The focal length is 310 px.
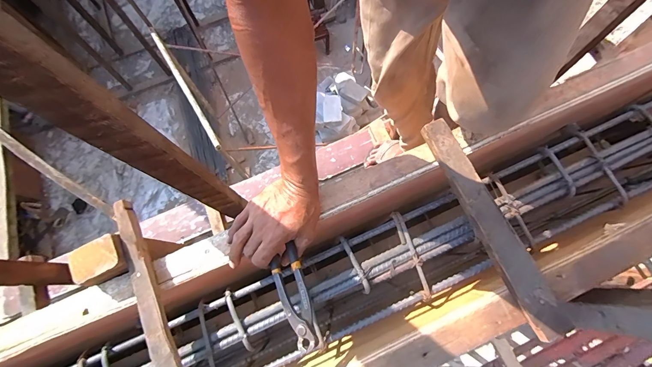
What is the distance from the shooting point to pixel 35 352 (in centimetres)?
43.9

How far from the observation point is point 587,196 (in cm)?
63.2

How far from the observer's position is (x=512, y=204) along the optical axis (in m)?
0.503

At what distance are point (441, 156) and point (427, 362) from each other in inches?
11.64

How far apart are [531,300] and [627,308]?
0.428 feet

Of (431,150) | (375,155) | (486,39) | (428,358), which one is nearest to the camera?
(486,39)

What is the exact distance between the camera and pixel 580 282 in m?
0.438

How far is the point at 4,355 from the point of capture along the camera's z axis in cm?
42.4

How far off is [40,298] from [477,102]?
4.359 feet

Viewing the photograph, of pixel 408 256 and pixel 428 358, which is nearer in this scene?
pixel 428 358

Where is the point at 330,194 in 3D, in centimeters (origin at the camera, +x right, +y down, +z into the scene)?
(0.7, 1.7, 48.3)

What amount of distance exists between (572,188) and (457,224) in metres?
0.198

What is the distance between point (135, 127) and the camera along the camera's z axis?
54.1cm

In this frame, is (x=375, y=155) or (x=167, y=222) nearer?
(x=375, y=155)

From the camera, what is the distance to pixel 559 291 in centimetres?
43.2

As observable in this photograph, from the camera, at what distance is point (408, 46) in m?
0.558

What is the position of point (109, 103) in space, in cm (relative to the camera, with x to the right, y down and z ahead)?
(-34.6, -12.8, 49.0)

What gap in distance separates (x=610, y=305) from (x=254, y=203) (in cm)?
53.3

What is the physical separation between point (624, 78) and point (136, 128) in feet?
2.770

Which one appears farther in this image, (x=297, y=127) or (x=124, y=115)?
(x=124, y=115)

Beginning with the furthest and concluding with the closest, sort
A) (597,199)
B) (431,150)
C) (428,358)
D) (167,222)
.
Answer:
(167,222)
(597,199)
(431,150)
(428,358)

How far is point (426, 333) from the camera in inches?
17.13

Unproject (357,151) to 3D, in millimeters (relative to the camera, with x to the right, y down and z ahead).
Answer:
(206, -209, 1983)
